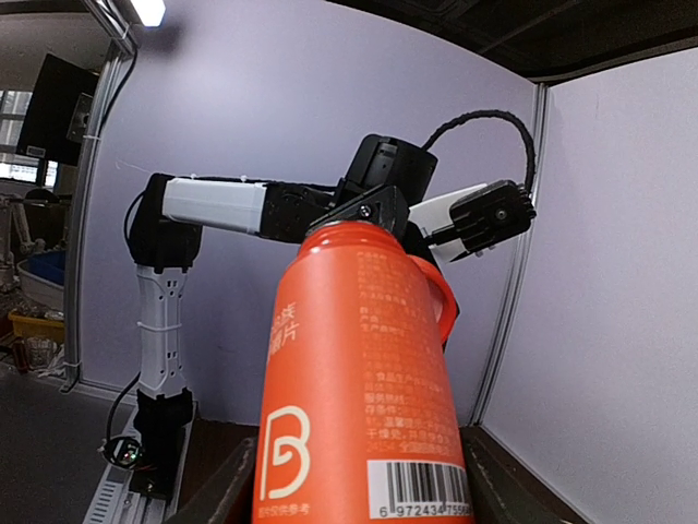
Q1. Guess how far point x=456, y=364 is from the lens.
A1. 901 mm

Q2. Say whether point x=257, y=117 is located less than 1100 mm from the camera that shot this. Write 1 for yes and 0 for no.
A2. 1

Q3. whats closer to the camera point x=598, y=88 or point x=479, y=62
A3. point x=598, y=88

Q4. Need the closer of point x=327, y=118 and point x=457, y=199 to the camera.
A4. point x=457, y=199

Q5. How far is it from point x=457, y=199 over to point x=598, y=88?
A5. 755 mm

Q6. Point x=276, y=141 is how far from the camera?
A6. 701 mm

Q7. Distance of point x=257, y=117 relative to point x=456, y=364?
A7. 746 mm

